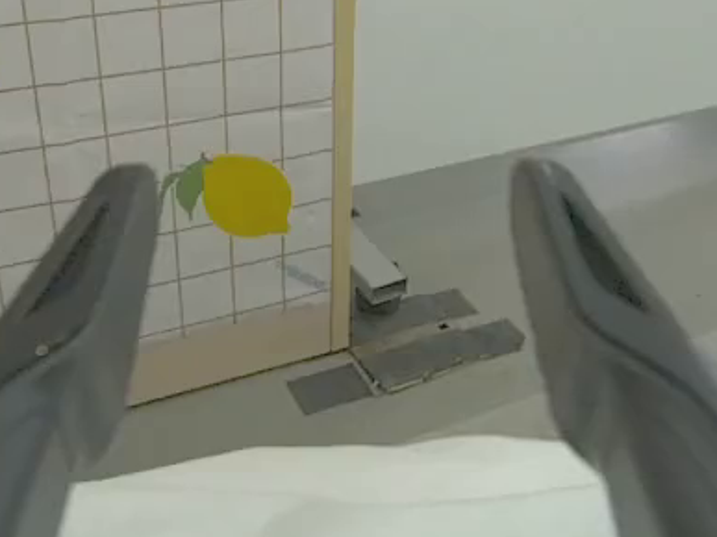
camera to pixel (182,86) distance pls
Measure in millimeters.
About 701 millimetres.

Is pixel (677,149) at a shallower depth than pixel (289,487)? (yes/no)
No.

Pixel (604,345) vs pixel (239,0): is the first one nearer the camera? (yes/no)
Yes.

Find the real distance, not the image one, between pixel (604,345) and pixel (443,112). Measure in millimeters.
About 983 millimetres.

I'm trying to tell which is farther from the camera, pixel (443,112) or pixel (469,504).
Pixel (443,112).

